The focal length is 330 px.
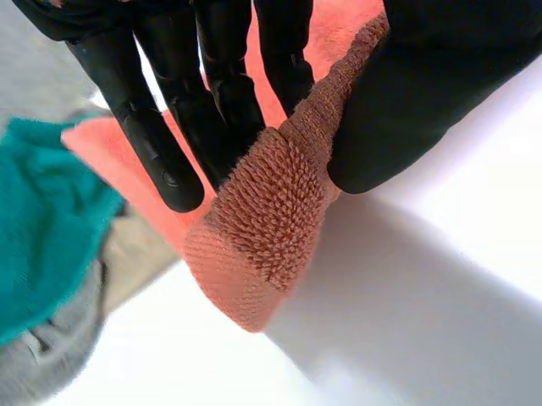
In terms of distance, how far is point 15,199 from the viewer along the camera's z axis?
288mm

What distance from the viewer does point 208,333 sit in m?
0.21

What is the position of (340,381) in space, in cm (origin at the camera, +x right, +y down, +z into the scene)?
(3.6, 9.0, 17.0)

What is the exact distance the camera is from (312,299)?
191 mm

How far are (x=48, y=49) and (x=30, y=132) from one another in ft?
1.31

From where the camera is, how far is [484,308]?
0.15 meters

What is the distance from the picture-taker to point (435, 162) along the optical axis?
0.19 metres

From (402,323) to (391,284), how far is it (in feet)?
0.07

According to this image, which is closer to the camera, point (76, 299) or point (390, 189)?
point (390, 189)

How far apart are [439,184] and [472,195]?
0.02 meters

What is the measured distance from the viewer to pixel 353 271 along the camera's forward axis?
0.609ft

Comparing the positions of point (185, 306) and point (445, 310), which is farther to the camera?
point (185, 306)

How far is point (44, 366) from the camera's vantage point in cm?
25.8

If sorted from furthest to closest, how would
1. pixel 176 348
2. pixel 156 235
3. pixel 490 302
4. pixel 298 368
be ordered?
pixel 156 235
pixel 176 348
pixel 298 368
pixel 490 302

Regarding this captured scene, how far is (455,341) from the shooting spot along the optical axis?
155 mm

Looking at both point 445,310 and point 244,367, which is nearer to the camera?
point 445,310

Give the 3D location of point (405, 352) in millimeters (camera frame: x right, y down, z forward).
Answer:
(65, 72, 162)

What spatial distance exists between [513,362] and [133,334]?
0.752ft

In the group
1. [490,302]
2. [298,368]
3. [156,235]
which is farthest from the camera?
[156,235]

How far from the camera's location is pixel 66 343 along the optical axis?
263 mm

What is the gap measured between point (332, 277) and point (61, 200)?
0.859 feet

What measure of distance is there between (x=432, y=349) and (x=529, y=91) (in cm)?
15.1

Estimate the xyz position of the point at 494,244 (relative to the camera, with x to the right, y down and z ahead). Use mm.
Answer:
(109, 19, 162)
